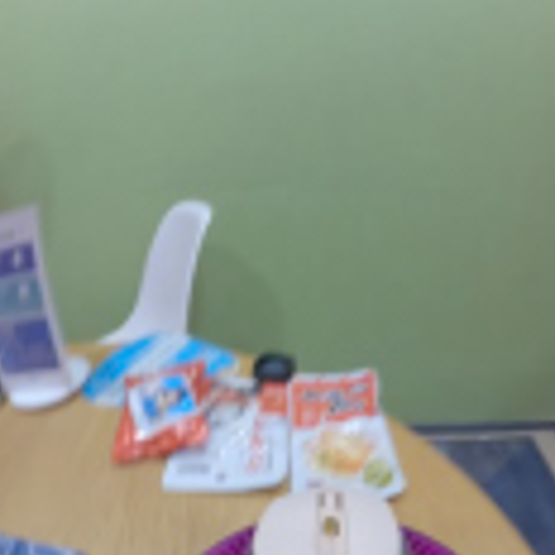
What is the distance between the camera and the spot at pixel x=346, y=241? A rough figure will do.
114 cm

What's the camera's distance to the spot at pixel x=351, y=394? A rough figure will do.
37 cm

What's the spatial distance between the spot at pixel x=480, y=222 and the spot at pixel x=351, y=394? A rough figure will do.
92 cm

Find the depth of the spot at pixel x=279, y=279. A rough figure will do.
118 cm

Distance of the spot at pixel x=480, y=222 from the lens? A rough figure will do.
109 cm

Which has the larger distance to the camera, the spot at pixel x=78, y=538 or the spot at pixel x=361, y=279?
the spot at pixel x=361, y=279

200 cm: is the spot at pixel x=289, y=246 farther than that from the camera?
no

